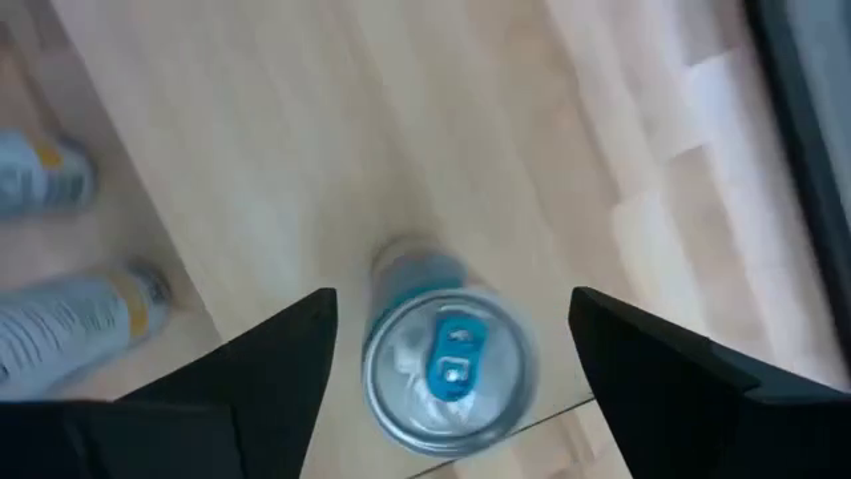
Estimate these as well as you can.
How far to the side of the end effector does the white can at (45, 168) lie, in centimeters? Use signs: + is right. -21.4
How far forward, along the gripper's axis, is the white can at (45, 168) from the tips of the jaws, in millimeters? 133
